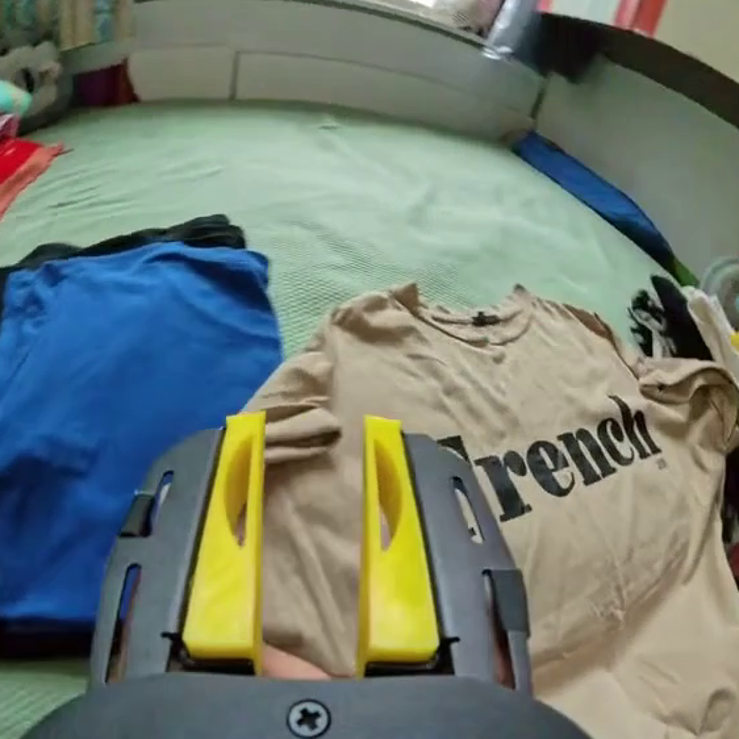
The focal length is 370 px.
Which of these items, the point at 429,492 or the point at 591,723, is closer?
the point at 429,492

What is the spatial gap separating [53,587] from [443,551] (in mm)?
184

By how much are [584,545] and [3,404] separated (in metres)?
0.402

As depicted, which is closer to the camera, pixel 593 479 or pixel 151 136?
pixel 593 479

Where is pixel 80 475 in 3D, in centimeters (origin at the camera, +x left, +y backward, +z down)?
(14.5, -14.3, 4.8)

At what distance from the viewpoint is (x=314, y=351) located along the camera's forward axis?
0.908ft

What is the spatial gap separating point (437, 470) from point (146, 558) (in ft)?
0.249

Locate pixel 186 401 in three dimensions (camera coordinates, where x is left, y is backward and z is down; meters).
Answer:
(0.103, -0.191, 0.015)

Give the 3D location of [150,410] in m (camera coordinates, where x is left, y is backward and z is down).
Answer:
(0.119, -0.178, 0.019)

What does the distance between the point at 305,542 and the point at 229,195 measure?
1.447 feet

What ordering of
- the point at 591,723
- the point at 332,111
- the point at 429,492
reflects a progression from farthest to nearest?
the point at 332,111, the point at 591,723, the point at 429,492

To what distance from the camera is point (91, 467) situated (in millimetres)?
148

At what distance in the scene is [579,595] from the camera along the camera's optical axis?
215 millimetres

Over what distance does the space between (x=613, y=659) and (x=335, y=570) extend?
9.22 inches

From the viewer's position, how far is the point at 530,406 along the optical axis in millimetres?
319

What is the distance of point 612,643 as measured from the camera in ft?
0.654

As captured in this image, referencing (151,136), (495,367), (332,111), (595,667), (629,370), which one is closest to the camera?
(595,667)

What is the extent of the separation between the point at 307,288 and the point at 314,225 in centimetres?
12.9

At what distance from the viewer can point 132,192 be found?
0.421 metres

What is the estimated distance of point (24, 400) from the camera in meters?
0.145

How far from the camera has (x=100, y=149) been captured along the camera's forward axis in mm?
533

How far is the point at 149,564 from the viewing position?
6.0 cm
